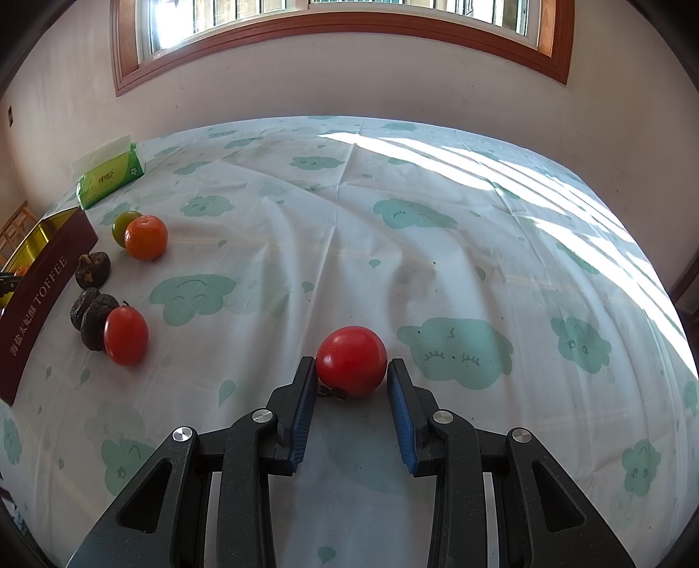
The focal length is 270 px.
Input: Could you estimate how much farther the point at (259, 329) is from the camera than the point at (382, 377)?
Output: 3.2 cm
Input: How far is the point at (318, 266) from me, looking through this camera?
Output: 17.2 cm
Input: Compute the depth of the point at (187, 96) in camera coordinates.
Output: 57.6 cm
Input: The point at (383, 163) nearer to the lens than the point at (293, 337)? True or false?
Output: False
Input: Could you estimate how far the point at (468, 351) is from the camera?
Output: 13.6 cm
Input: how far the point at (187, 96) from the point at (259, 329)
Output: 93.9 cm
Input: Could you tell me how far apart the point at (318, 266) and the point at (383, 163) really are?
Output: 19.3 cm
